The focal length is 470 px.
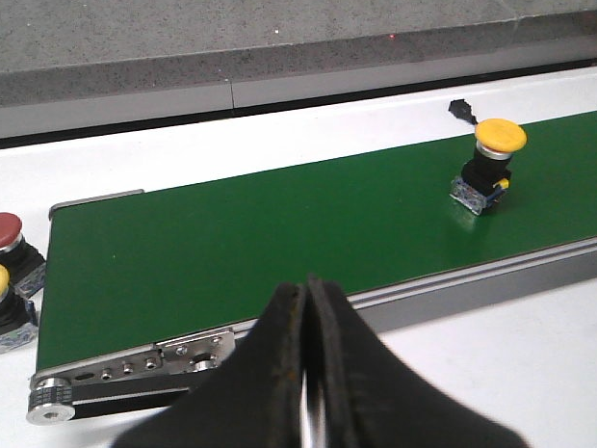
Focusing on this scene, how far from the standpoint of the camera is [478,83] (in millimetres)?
665

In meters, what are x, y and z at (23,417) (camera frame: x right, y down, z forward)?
(-0.205, 0.144, 0.364)

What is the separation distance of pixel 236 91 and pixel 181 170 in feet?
0.412

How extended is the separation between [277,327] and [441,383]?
0.342 m

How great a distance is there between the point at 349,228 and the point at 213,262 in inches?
4.55

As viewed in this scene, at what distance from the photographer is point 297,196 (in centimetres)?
42.6

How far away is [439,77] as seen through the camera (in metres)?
0.649

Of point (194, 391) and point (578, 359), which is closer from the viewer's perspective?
point (194, 391)

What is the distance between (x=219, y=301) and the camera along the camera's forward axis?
352mm

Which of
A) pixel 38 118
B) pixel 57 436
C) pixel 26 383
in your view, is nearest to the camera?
pixel 57 436

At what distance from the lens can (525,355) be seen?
0.406 m

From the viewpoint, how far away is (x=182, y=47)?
0.541 m

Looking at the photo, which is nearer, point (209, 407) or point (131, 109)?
point (209, 407)

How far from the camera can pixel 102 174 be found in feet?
1.760

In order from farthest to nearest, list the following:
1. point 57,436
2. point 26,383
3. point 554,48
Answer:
point 554,48
point 26,383
point 57,436

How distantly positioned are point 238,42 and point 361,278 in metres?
0.334

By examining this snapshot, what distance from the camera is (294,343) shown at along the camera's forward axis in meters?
0.085

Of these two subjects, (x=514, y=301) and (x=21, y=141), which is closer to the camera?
(x=514, y=301)

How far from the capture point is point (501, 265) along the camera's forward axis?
0.384 m

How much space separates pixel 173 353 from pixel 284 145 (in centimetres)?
31.3

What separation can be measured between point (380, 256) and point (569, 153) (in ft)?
0.796

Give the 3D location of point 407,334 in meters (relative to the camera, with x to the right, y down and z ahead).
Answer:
(0.095, 0.096, 0.417)

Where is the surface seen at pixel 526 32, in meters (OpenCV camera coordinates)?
(0.297, -0.250, 0.614)
